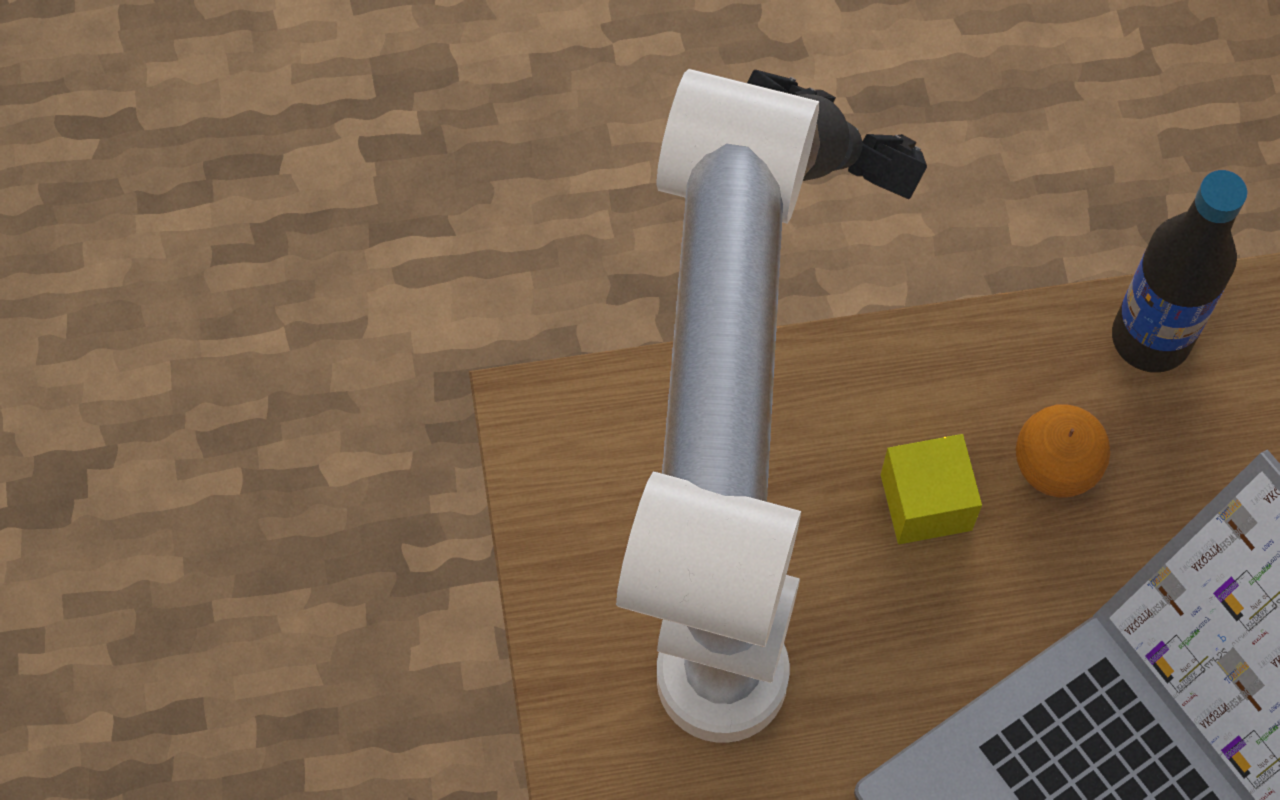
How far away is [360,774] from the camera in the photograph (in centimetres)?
236.8

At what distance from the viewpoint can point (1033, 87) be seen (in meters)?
2.67

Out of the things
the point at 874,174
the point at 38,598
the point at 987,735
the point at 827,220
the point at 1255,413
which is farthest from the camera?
the point at 827,220

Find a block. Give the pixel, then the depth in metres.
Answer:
[930, 489], 1.612 metres

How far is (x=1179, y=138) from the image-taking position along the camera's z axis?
8.666ft

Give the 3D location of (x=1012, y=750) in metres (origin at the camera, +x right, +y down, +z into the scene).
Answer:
(0.254, 0.239, 1.586)

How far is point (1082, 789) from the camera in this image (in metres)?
1.57

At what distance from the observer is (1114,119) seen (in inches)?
104.37

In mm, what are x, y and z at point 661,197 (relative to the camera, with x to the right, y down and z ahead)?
(24, -228, 2616)

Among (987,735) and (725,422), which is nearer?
(725,422)

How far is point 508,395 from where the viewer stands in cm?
169.9

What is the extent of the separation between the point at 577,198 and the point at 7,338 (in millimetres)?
647

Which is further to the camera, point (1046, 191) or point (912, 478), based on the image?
point (1046, 191)

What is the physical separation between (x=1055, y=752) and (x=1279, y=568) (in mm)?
203

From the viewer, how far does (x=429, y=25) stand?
2702 millimetres

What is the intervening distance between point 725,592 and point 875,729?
53.0cm

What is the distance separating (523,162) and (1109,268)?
2.186ft

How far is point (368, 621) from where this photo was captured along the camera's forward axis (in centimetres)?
242.9
